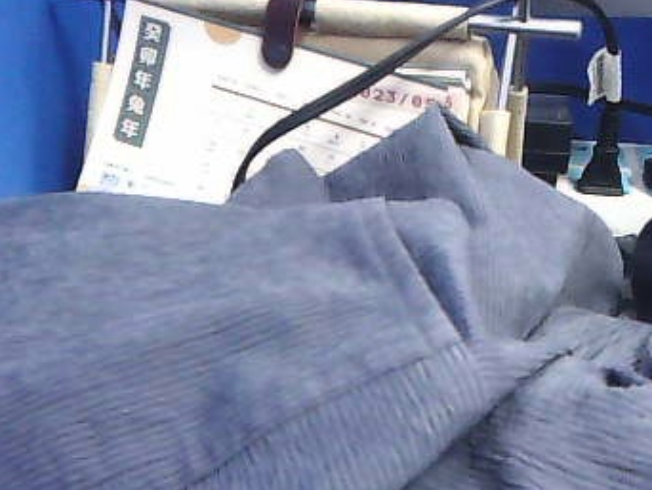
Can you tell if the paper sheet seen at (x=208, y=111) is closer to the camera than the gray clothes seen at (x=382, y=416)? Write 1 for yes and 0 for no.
0
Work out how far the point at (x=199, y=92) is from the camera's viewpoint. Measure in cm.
Close to 40.6 cm.
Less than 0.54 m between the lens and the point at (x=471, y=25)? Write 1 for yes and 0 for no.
1
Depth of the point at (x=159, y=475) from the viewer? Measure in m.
About 0.160 m from the camera.
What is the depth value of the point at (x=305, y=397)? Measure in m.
Approximately 0.161 m.
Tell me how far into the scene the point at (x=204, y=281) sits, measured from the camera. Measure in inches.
Looks like 8.0 in.
